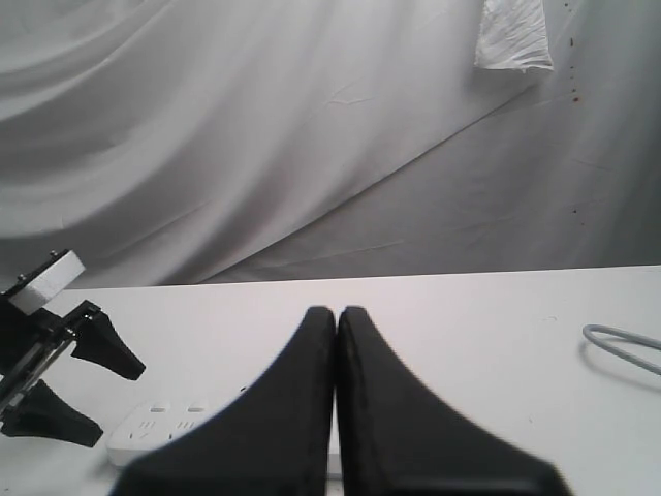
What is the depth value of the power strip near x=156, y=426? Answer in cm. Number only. 47.5
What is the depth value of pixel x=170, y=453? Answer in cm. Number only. 5.8
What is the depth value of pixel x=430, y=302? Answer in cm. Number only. 64.8
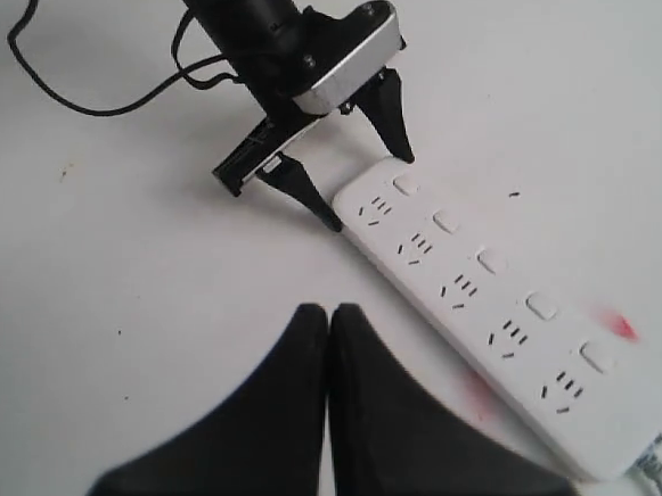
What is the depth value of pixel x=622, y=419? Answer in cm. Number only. 33.6
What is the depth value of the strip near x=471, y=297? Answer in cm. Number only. 37.7
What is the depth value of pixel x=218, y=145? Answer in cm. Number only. 48.7
